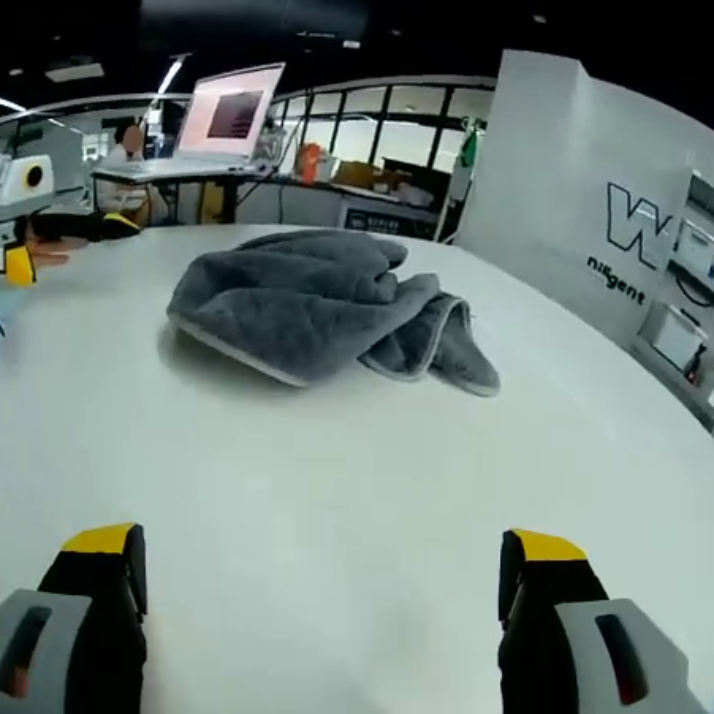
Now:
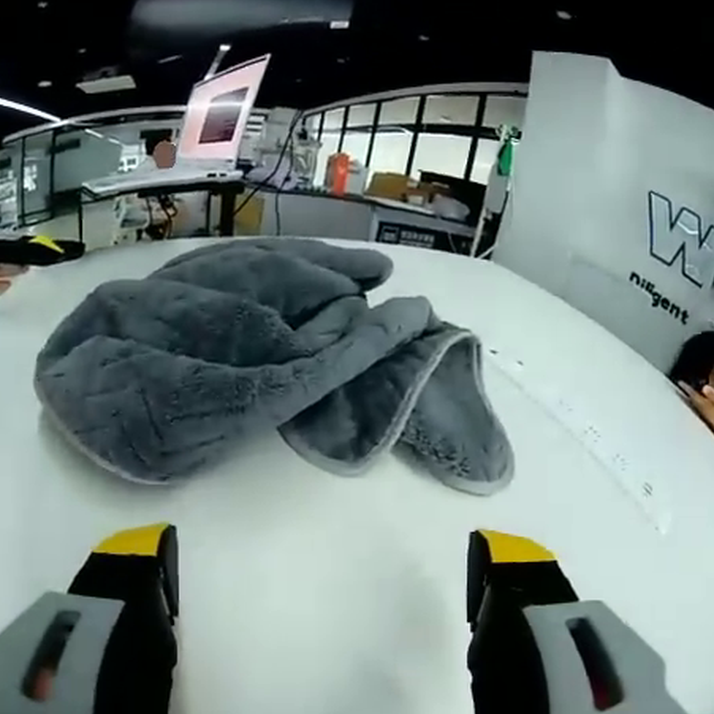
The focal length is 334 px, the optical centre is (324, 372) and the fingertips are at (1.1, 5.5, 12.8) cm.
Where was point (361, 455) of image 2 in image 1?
[412, 369]
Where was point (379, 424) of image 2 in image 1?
[420, 351]
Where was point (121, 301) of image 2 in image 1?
[248, 265]
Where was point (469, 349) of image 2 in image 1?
[461, 311]
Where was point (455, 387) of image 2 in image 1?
[457, 334]
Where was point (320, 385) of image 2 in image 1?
[392, 323]
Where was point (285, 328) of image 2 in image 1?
[376, 286]
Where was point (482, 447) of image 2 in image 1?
[480, 366]
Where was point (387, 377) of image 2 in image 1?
[418, 324]
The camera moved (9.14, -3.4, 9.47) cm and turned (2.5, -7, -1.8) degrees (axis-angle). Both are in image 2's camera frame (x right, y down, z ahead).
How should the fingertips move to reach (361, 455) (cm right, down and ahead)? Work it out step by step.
Match in image 1: (412, 369)
Lens distortion: small
Corrected for the turn = (412, 369) rotated by (-2.5, 7, 1.8) degrees = (457, 387)
Shift in x = 457 − 361 = 96 px
Pixels from centre = 457 − 324 = 133 px
Depth = (focal length × move right − pixels from centre × move ahead) / shift = (334 × 9.14 − 133 × 9.47) / 96 = (3052.76 − 1259.51) / 96 = 1793.25 / 96 = 18.7 cm
Right of the camera = (x − centre x) × depth / focal length = (361 − 324) × 18.7 / 334 = 2.1 cm
Down from the camera = (y − centre y) × depth / focal length = (455 − 372) × 18.7 / 334 = 4.6 cm
Offset = (right, down, depth) − fingertips = (2.1, 4.6, 18.7) − (1.1, 5.5, 12.8) = (1.0, -0.9, 5.9) cm
If I closed now, would that point be between the fingertips? no
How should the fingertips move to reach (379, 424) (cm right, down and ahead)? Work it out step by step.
Match in image 1: (420, 351)
Lens distortion: small
Corrected for the turn = (420, 351) rotated by (-2.5, 7, 1.8) degrees = (466, 369)
Shift in x = 466 − 379 = 87 px
Pixels from centre = 466 − 324 = 142 px
Depth = (focal length × move right − pixels from centre × move ahead) / shift = (334 × 9.14 − 142 × 9.47) / 87 = (3052.76 − 1344.74) / 87 = 1708.02 / 87 = 19.6 cm
Right of the camera = (x − centre x) × depth / focal length = (379 − 324) × 19.6 / 334 = 3.2 cm
Down from the camera = (y − centre y) × depth / focal length = (424 − 372) × 19.6 / 334 = 3.1 cm
Offset = (right, down, depth) − fingertips = (3.2, 3.1, 19.6) − (1.1, 5.5, 12.8) = (2.1, -2.4, 6.8) cm
If I closed now, would that point be between the fingertips? no
